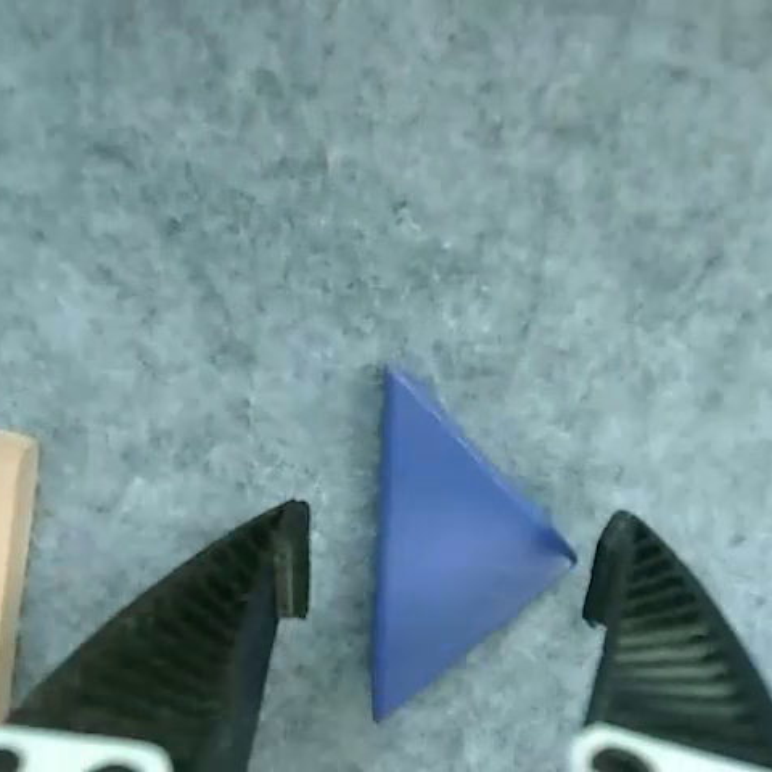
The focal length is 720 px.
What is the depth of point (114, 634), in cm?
8.9
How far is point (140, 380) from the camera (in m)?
0.130
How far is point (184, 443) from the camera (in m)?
0.132
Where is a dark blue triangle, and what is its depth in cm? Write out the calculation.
Position in the image: (443, 554)
Opposite edges: (377, 543), (571, 549)
Size in pixels = √((571 - 377)² + (549 - 543)²) = 194 px
True size ≈ 3.4 cm
Distance from the camera = focal length · true size / size in pixels = 720 · 3.4 / 194 = 12.6 cm
